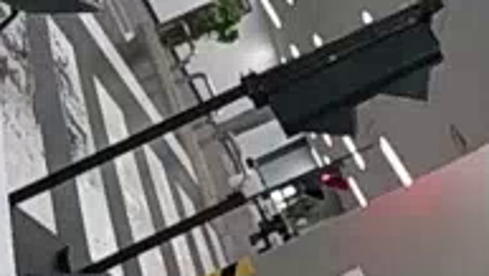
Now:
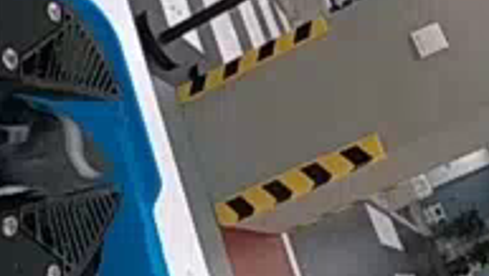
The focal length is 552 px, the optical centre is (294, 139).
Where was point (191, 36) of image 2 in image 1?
[115, 270]
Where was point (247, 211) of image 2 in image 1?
out of view
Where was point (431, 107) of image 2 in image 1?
out of view
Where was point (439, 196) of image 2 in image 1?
out of view
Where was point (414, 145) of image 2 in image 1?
out of view
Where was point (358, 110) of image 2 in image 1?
out of view
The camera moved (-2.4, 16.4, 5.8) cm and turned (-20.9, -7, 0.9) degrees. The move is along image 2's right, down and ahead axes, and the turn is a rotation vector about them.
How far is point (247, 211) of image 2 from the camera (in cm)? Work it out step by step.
In image 1: out of view, so can't triangulate
Depth by eye: about 245.8 cm
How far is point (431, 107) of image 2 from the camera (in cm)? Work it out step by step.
In image 1: out of view, so can't triangulate
Depth by eye: about 224.5 cm
